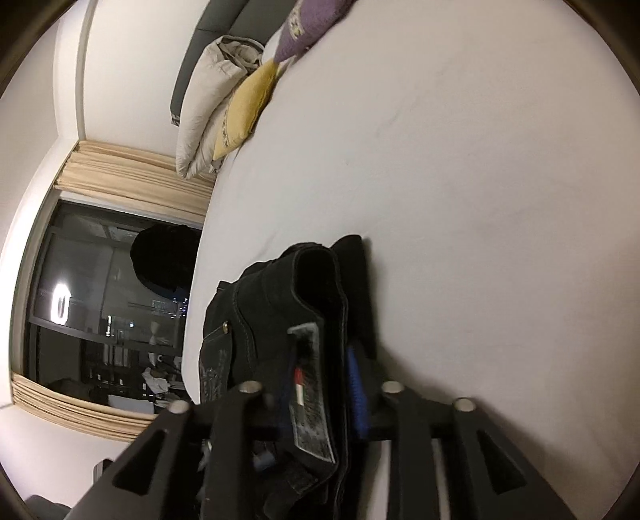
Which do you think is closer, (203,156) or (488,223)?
(488,223)

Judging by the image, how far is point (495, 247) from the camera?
0.134 m

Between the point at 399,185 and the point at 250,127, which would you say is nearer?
the point at 399,185

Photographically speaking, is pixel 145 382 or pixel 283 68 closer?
pixel 283 68

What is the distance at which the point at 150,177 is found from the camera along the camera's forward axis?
2280 mm

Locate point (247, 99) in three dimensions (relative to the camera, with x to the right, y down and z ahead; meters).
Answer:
(-0.322, -0.789, 0.856)

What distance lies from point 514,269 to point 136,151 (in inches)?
141.26

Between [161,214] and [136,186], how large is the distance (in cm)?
53.3

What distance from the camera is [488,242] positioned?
0.139 metres

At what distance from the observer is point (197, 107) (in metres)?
1.284

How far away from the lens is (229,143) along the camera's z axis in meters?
1.001

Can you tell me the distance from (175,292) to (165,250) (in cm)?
43.7

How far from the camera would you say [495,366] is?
11.8 cm

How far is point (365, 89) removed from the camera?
0.993 ft

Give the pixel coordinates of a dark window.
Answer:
(107,303)

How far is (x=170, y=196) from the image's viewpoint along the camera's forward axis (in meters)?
2.386

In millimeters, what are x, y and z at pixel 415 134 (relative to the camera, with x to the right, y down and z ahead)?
(96, -145, 208)

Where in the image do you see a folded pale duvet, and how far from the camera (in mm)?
[216,95], 1221 mm

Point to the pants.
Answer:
(279, 303)

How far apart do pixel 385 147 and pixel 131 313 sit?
129.81 inches
